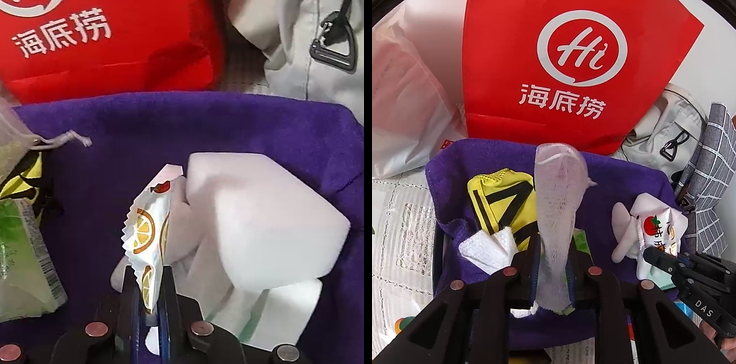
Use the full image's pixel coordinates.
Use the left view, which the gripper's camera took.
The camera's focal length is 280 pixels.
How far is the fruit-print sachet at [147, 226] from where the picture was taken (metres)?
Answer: 0.101 m.
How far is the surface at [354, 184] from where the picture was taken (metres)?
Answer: 0.136 m.
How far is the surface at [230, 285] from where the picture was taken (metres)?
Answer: 0.122 m.
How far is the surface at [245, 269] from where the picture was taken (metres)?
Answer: 0.106 m.
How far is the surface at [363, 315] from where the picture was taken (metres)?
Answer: 0.101 m.
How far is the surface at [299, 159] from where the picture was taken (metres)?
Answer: 0.170 m.
